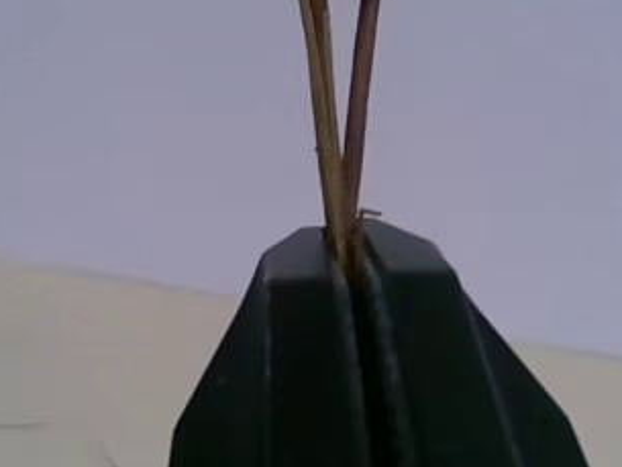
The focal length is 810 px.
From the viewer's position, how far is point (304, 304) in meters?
0.075

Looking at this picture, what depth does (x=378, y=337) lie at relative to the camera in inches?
2.82

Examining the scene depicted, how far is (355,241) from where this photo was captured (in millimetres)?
87

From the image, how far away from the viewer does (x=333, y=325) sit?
72 millimetres

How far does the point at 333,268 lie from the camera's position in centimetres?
8.1

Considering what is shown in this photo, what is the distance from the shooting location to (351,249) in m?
0.086
